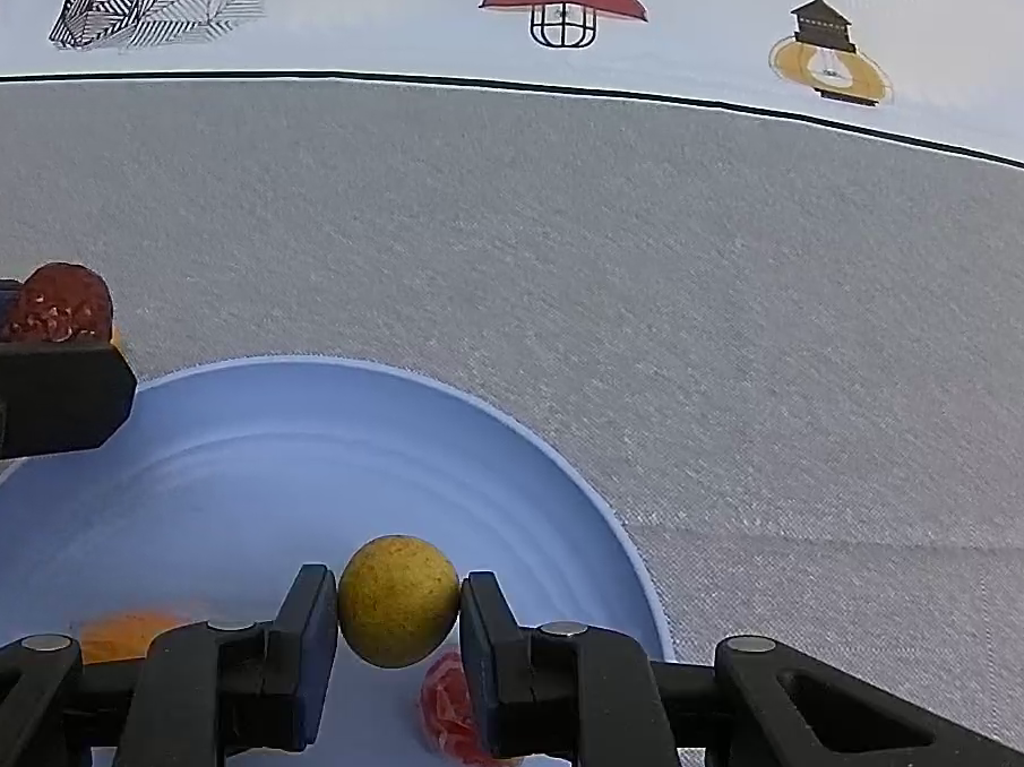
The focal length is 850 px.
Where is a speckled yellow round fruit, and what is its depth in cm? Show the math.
Pixel: (397, 591)
Opposite edges: (398, 535), (398, 668)
Apparent size = 668 - 535 = 133 px
Actual size ~ 2.2 cm
Depth = focal length * actual size / apparent size = 850 * 2.2 / 133 = 14.1 cm
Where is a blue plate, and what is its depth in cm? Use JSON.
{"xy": [240, 473], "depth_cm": 24.7}
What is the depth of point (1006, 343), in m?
0.270
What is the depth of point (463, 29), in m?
0.388
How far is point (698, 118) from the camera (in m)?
0.349
